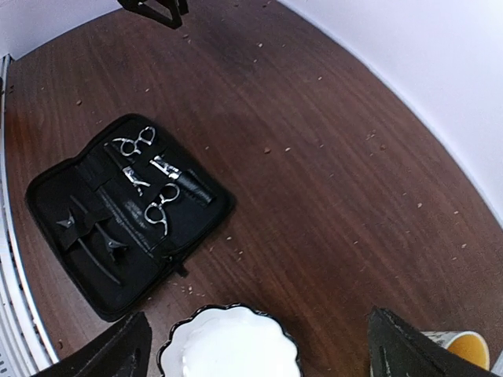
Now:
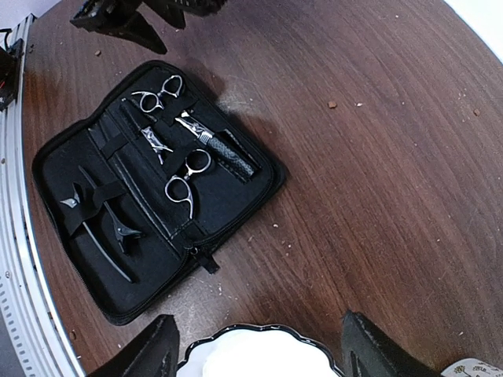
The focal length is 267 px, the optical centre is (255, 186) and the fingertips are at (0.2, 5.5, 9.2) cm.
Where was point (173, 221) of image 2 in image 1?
[151, 237]
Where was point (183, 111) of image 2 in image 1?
[156, 156]
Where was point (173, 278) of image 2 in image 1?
[153, 281]
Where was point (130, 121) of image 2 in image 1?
[112, 162]
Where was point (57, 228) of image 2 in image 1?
[54, 244]
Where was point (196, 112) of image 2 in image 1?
[166, 156]
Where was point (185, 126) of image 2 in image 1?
[157, 166]
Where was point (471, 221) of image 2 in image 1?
[382, 227]
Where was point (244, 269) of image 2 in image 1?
[207, 272]
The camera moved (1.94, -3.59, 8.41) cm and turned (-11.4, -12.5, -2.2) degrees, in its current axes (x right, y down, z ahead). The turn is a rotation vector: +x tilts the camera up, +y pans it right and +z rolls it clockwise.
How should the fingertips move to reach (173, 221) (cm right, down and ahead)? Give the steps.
Match in image 1: (151, 237)
Lens distortion: too large to triangulate
Depth by eye ≈ 23.3 cm
Right of the camera ≈ -7.4 cm
Down from the camera ≈ 3.1 cm
From the fingertips = (right, down, depth) − fingertips = (-7.4, 3.1, 23.3) − (0.2, 5.5, 9.2) = (-7.6, -2.4, 14.1) cm
Between the fingers? no
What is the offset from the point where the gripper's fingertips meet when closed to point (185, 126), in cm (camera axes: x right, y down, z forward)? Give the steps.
Match in image 1: (157, 166)
Lens distortion: too large to triangulate
Depth by eye ≈ 25.3 cm
Right of the camera ≈ -6.9 cm
Down from the camera ≈ -6.0 cm
From the fingertips = (right, down, depth) − fingertips = (-6.9, -6.0, 25.3) − (0.2, 5.5, 9.2) = (-7.1, -11.5, 16.1) cm
Between the fingers? no
